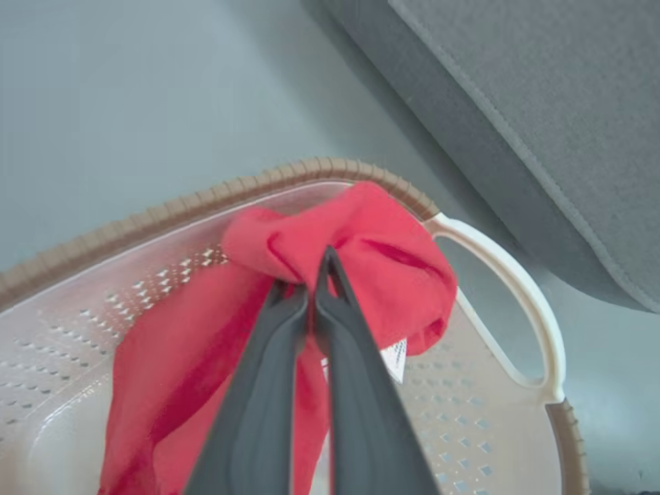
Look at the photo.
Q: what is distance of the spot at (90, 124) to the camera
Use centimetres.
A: Roughly 26.7 centimetres from the viewpoint.
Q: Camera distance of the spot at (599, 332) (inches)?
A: About 18.3 inches from the camera.
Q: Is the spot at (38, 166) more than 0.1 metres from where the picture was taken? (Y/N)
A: Y
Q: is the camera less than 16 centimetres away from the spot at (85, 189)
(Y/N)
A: N
